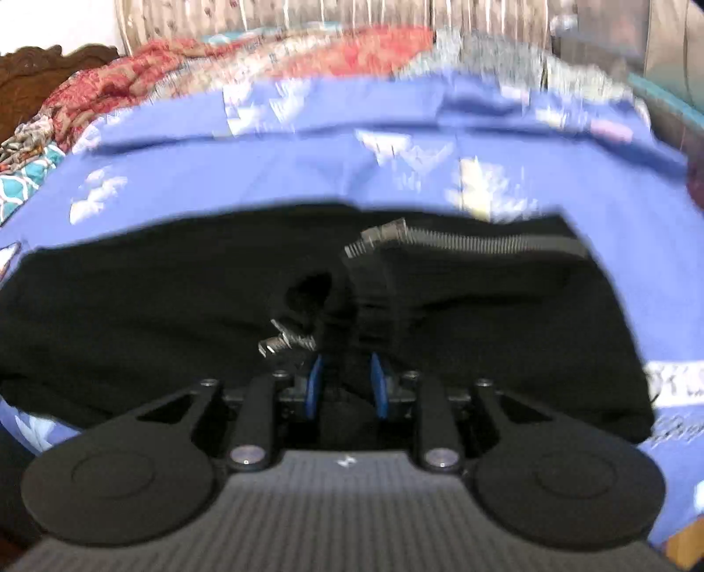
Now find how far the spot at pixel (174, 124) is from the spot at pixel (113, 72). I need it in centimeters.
Approximately 56.3 centimeters.
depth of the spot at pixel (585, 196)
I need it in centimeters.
The depth is 30.5 centimeters.
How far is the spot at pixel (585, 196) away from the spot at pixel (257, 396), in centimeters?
41.2 centimeters
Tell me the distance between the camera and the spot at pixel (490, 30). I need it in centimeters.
The depth is 85.4 centimeters.
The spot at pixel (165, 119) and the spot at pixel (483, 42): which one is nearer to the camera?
Going with the spot at pixel (165, 119).
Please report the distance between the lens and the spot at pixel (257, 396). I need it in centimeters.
7.8 centimeters.
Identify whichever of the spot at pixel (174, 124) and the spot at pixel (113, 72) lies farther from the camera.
I think the spot at pixel (113, 72).
